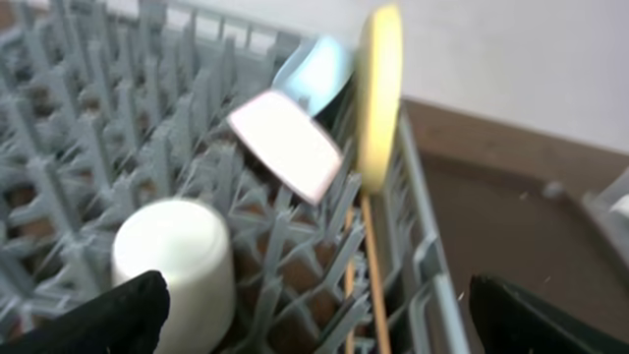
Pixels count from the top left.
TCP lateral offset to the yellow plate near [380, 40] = 5.1 centimeters to the right
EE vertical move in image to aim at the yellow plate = up
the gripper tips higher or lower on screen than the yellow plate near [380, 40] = lower
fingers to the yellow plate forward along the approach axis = 20.6 centimeters
